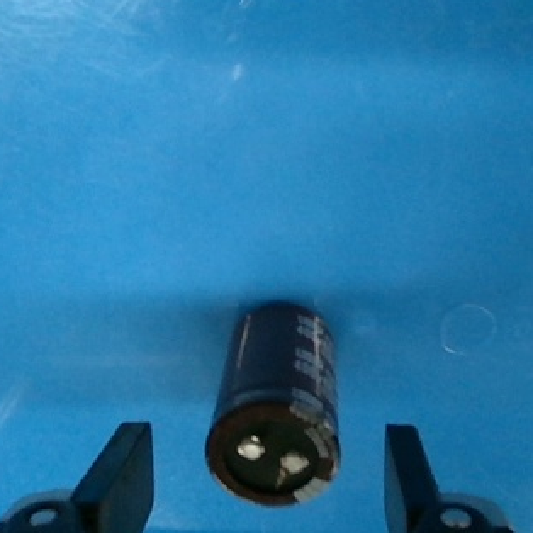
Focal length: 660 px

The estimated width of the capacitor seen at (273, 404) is 1.1 inches.
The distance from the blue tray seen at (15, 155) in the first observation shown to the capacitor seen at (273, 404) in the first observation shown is 3.6 inches.
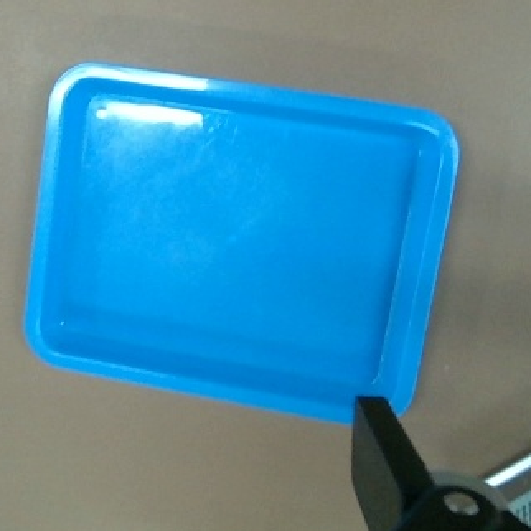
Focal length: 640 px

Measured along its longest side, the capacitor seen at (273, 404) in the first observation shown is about 2.1 inches.
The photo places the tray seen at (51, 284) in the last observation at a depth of 21.9 inches.
